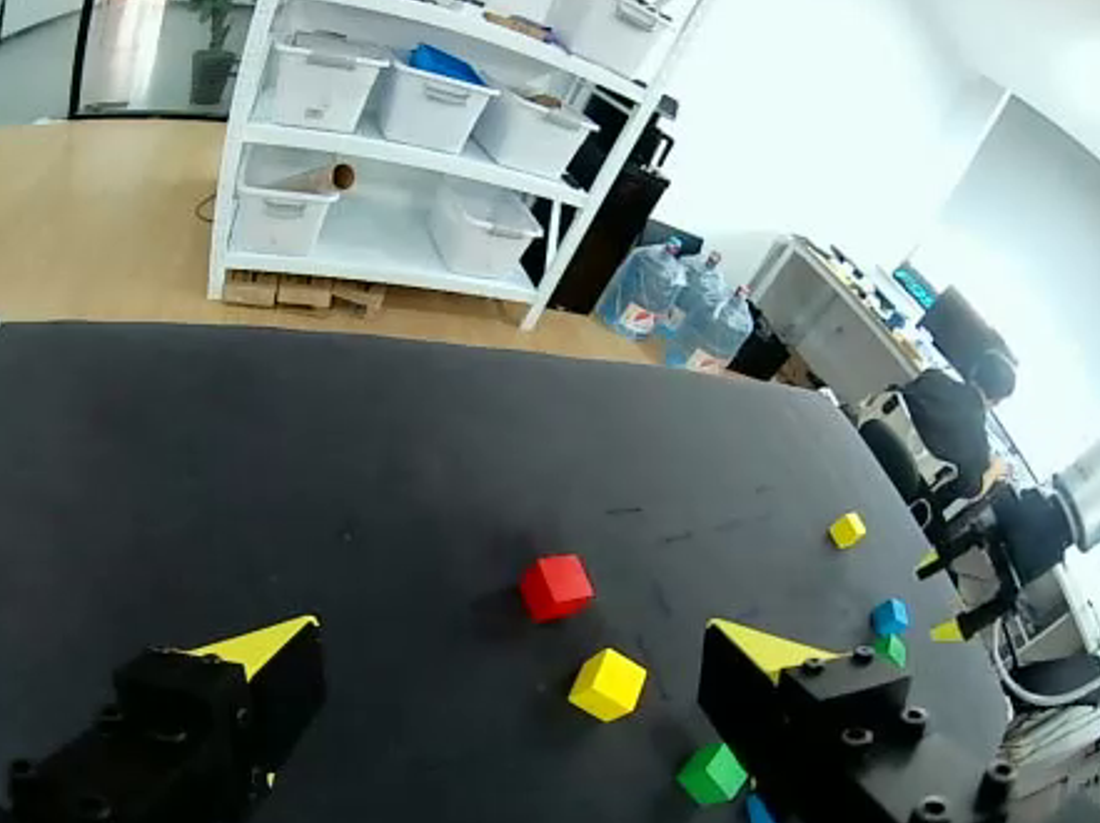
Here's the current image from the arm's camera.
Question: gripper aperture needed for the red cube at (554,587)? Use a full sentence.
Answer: The breadth of the red cube at (554,587) is about 3.9 cm.

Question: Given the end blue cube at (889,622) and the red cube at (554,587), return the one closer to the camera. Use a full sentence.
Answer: In this photo, of the end blue cube at (889,622) and the red cube at (554,587), the one closer to the camera is the red cube.

